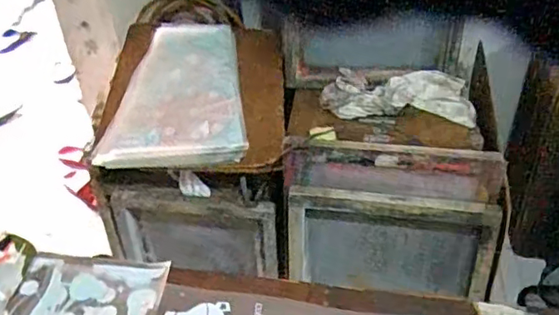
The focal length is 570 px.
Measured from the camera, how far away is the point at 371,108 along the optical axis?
1.485m

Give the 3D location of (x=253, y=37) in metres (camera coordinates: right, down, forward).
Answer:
(-0.078, -0.354, 1.684)

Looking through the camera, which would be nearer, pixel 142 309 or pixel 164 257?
pixel 142 309

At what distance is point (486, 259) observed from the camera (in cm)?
130.1

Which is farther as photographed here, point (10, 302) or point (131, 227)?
point (131, 227)

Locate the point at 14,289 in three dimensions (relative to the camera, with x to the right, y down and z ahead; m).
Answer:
(-0.403, 0.201, 0.863)

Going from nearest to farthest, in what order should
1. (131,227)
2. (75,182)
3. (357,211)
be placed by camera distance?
(357,211) < (131,227) < (75,182)

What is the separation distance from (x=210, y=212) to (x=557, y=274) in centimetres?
107.4

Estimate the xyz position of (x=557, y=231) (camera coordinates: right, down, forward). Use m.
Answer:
(0.862, 0.228, 1.756)

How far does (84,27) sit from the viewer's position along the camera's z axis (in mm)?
2050

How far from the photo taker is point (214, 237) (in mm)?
1479

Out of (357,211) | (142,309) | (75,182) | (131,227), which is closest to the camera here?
(142,309)

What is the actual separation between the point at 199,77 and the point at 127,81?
194 millimetres

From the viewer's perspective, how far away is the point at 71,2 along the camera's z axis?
197.4 centimetres

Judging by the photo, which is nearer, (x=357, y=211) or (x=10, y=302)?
(x=10, y=302)

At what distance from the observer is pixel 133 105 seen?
4.755ft

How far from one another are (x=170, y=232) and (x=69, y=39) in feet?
3.209

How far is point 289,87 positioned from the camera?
1.555 meters

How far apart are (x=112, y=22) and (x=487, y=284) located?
148.6cm

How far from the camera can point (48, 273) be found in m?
0.891

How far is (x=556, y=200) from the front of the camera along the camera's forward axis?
1771 millimetres

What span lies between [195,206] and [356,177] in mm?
415

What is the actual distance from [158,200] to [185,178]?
9.8 centimetres
